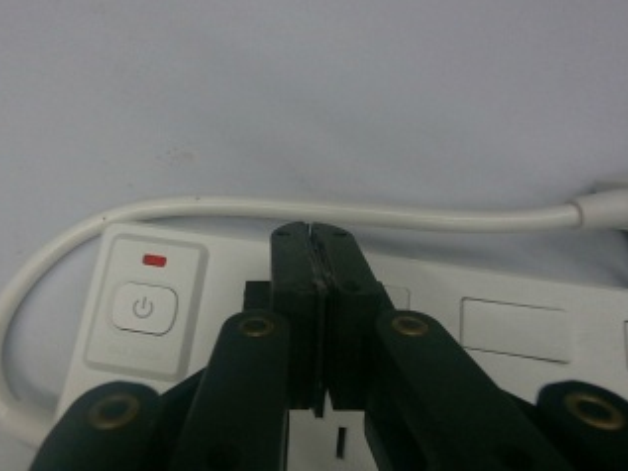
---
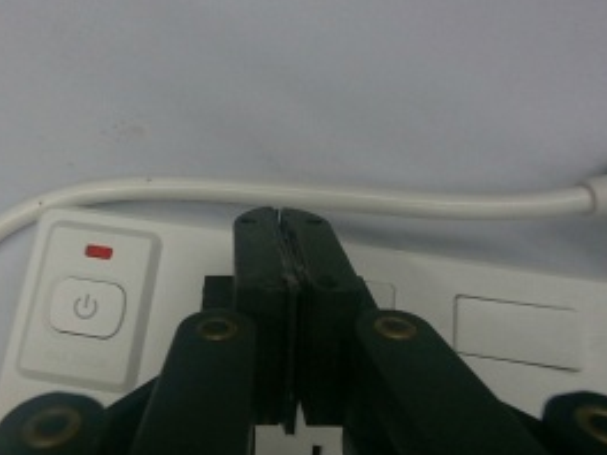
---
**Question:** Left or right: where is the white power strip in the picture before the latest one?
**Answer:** right

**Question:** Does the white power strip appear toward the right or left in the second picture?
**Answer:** right

